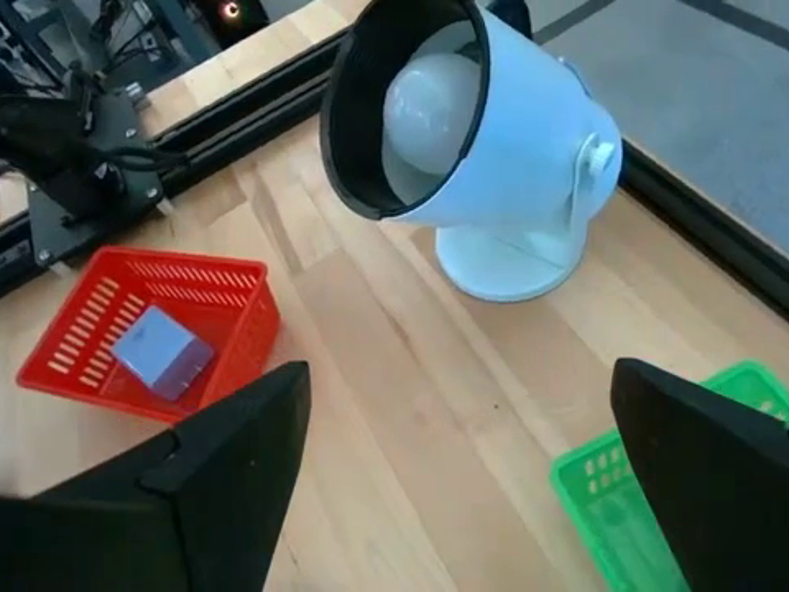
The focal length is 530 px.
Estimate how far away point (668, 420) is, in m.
0.086
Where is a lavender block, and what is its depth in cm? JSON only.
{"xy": [156, 356], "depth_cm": 36.8}
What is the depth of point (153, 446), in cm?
6.9
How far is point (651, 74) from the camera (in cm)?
162.9
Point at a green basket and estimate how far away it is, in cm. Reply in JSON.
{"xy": [627, 522], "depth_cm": 27.4}
